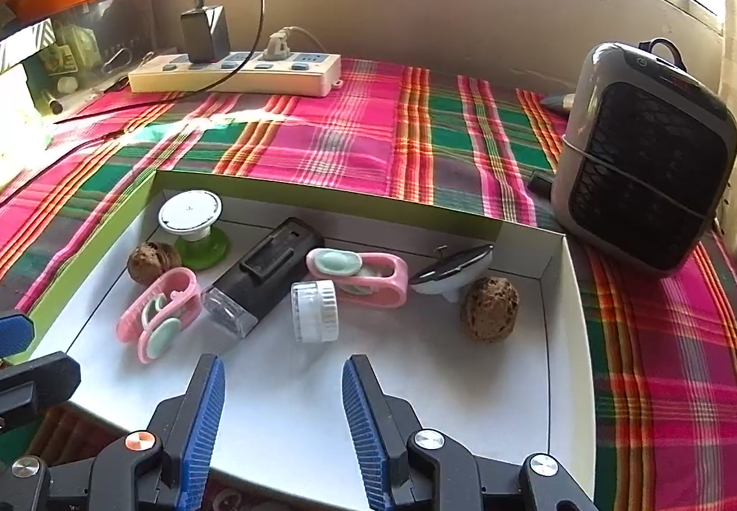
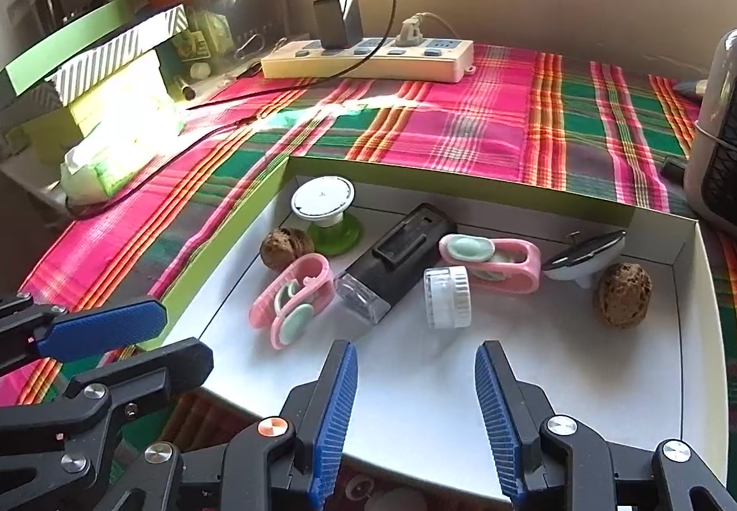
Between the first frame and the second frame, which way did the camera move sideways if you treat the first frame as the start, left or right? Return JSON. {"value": "left"}
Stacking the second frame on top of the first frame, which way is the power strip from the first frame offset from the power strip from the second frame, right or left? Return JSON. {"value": "left"}
